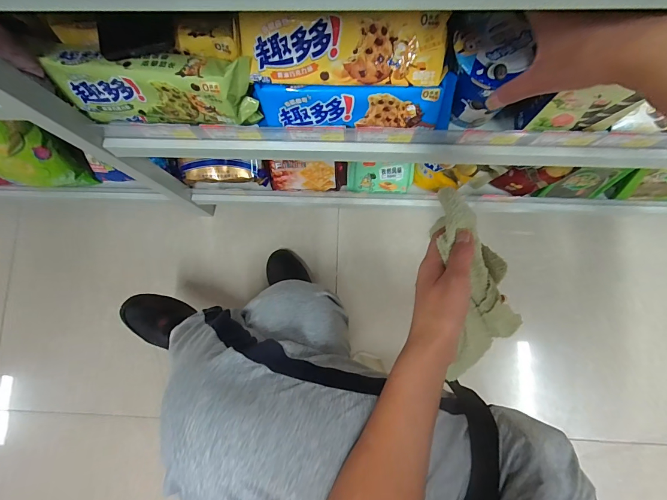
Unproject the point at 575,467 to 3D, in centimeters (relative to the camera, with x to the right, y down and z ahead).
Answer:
(22.0, 19.8, 31.3)

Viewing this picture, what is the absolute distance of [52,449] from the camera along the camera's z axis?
0.846 meters

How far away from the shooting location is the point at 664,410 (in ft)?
2.513

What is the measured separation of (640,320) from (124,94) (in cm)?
106.7

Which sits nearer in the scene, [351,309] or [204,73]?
[204,73]

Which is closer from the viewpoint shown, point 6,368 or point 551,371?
point 551,371

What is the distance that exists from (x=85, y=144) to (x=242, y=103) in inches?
8.64

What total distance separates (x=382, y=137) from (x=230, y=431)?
355 millimetres

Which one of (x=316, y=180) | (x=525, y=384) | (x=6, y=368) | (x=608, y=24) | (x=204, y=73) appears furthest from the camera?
(x=6, y=368)

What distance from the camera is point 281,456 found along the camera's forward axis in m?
0.236

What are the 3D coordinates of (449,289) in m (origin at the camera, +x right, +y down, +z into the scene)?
(0.094, 0.032, 0.279)

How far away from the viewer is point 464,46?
0.337m

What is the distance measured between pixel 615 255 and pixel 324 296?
0.778 metres

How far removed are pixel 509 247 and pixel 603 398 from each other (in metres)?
0.397

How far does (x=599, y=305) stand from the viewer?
2.595ft

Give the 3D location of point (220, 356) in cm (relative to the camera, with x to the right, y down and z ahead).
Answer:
(-9.2, 8.6, 28.0)

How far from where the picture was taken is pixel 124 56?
0.352 metres

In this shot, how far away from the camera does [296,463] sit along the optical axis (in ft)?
0.787

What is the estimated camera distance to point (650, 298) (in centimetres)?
78.6

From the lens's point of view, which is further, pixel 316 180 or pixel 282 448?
pixel 316 180

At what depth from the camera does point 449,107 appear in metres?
0.392

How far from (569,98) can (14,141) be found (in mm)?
819

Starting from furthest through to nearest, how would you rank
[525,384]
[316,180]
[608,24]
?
[525,384]
[316,180]
[608,24]
